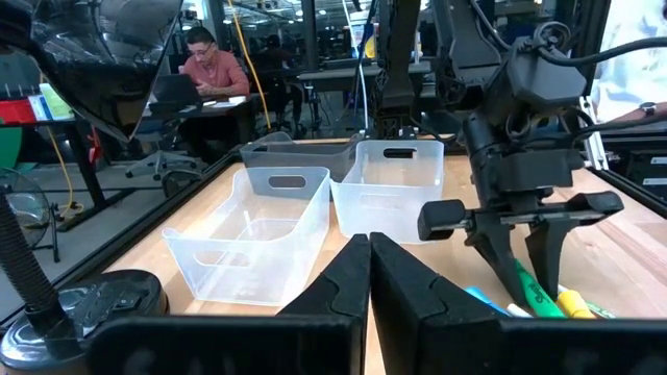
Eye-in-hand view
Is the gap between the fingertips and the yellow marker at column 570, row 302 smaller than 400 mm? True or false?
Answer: True
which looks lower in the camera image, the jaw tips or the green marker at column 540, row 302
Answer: The green marker at column 540, row 302
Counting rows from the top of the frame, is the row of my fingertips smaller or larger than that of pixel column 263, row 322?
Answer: Smaller
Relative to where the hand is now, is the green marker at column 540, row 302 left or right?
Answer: right
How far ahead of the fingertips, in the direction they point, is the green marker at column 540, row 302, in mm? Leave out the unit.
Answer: 150
